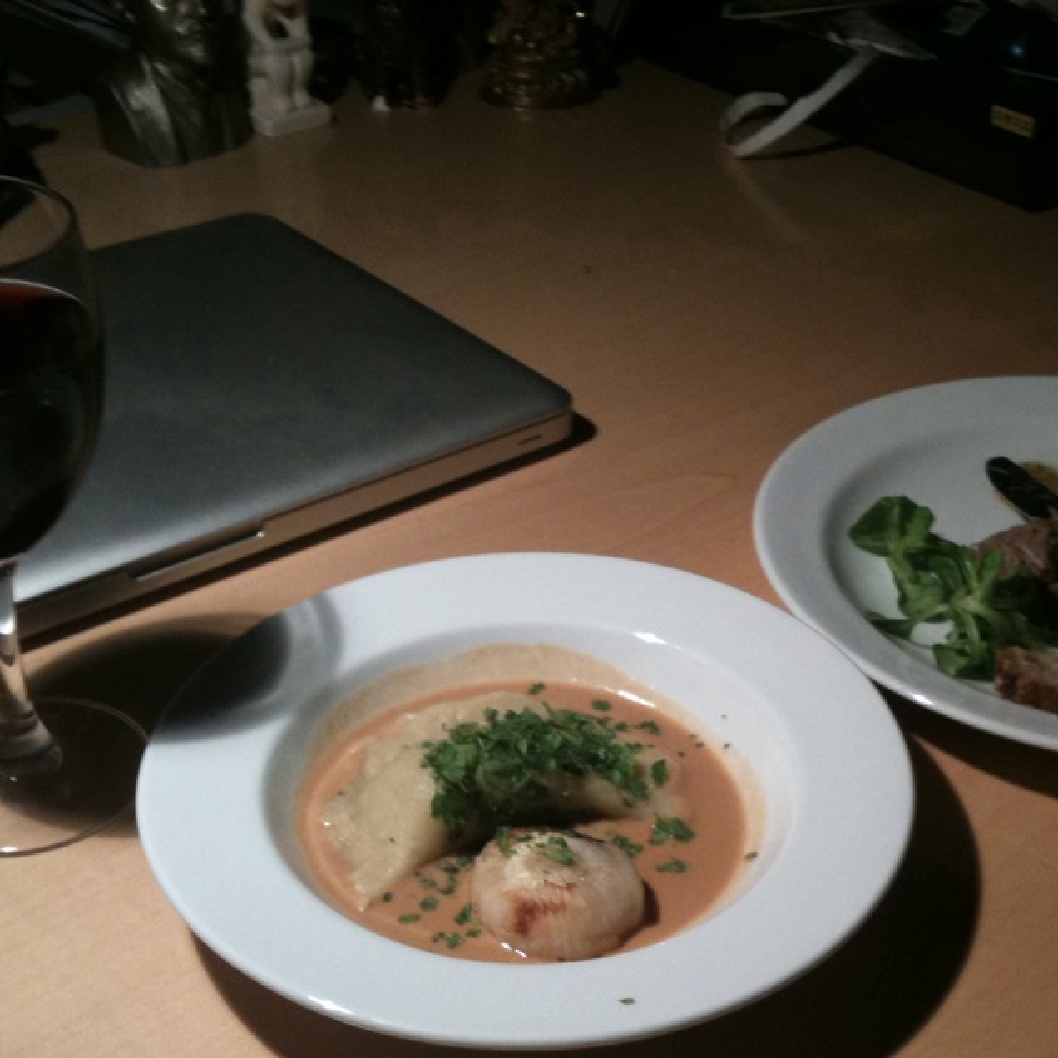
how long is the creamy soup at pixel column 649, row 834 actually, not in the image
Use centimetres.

about 14.0 centimetres

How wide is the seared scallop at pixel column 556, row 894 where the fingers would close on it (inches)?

about 2.0 inches

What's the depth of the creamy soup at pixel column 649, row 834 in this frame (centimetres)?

about 63.0 centimetres

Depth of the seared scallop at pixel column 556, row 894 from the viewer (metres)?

about 0.581 metres

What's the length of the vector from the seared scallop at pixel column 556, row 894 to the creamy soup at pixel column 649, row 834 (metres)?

about 0.056 metres

